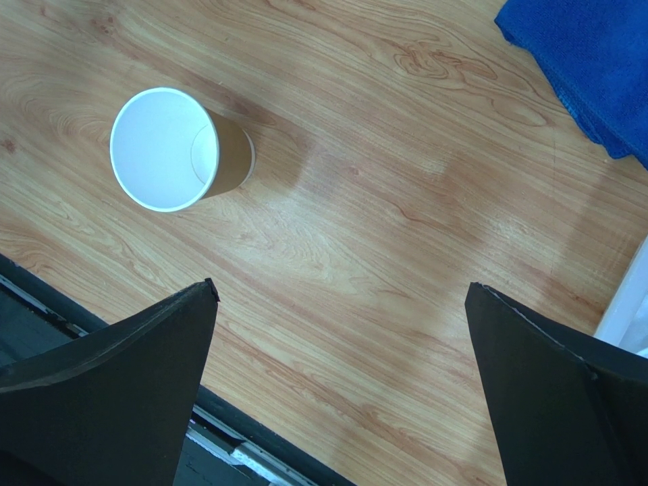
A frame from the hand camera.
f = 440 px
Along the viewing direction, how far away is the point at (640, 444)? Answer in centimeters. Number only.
6.1
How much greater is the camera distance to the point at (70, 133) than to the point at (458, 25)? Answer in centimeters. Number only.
11.2
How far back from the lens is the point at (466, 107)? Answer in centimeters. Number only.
34.2
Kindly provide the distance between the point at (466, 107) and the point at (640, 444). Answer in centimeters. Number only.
32.0
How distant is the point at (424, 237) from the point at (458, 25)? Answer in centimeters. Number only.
17.0
